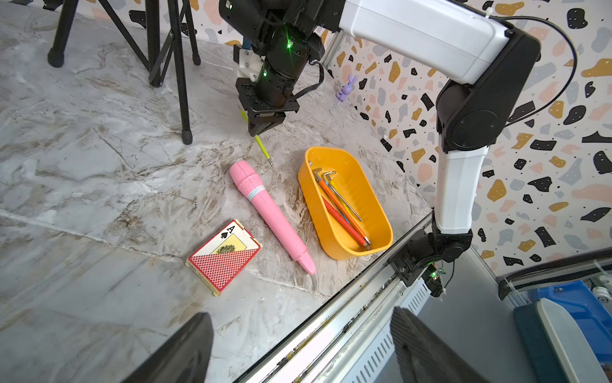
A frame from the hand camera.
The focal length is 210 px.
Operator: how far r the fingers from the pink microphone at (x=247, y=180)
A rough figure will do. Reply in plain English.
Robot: The gap is 30cm.
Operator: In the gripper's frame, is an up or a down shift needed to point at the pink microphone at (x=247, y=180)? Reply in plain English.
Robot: Move the gripper down.
